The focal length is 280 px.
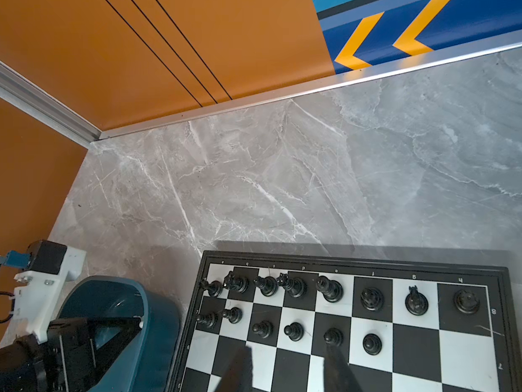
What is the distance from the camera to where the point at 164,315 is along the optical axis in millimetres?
335

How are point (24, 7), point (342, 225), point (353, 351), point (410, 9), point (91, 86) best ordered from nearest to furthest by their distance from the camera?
point (353, 351)
point (342, 225)
point (410, 9)
point (24, 7)
point (91, 86)

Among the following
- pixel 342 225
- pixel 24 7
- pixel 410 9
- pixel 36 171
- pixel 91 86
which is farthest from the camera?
pixel 36 171

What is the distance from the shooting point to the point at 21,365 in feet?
0.87

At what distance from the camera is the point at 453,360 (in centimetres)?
20.4

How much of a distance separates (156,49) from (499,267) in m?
0.53

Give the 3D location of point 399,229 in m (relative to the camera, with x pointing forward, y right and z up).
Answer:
(0.281, 0.145, -0.032)

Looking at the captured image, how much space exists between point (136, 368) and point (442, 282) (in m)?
0.30

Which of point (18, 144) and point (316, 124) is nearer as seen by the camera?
point (316, 124)

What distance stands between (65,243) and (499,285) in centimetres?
67.4

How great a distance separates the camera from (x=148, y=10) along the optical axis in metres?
0.42

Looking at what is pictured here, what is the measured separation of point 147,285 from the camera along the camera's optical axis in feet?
1.40

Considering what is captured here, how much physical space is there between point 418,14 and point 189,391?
0.49 m

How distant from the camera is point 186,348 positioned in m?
0.33

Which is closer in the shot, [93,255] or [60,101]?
[93,255]

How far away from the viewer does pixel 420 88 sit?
335mm

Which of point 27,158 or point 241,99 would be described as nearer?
point 241,99

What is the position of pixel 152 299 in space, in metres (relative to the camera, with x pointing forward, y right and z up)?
(0.333, -0.121, -0.110)

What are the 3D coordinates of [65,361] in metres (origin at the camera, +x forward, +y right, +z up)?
(0.272, -0.175, -0.140)

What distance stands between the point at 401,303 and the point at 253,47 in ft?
1.26

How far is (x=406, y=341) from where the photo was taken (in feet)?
0.73

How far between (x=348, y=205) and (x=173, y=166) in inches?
12.68

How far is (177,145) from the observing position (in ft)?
1.75
